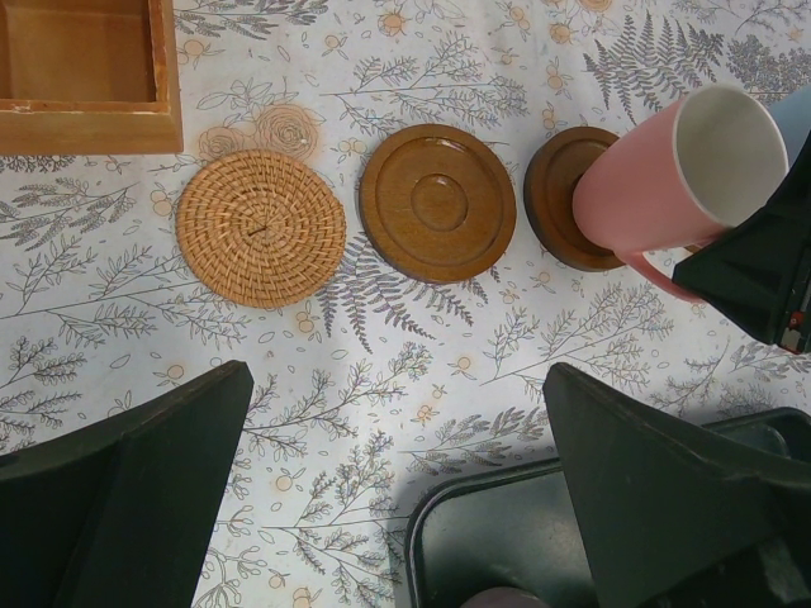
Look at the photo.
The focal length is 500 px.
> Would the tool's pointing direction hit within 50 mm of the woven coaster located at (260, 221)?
no
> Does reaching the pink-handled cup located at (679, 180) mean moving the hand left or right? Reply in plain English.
The answer is right.
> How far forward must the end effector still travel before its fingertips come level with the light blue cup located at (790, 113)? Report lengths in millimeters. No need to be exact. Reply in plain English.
The light blue cup located at (790, 113) is 211 mm ahead.
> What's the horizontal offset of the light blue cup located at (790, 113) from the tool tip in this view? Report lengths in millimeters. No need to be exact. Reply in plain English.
Best guess: 245 mm to the right.
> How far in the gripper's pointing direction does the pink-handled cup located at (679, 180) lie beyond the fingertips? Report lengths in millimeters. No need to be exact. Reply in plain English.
Still 129 mm.
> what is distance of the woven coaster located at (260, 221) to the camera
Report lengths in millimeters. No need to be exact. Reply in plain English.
About 299 mm.
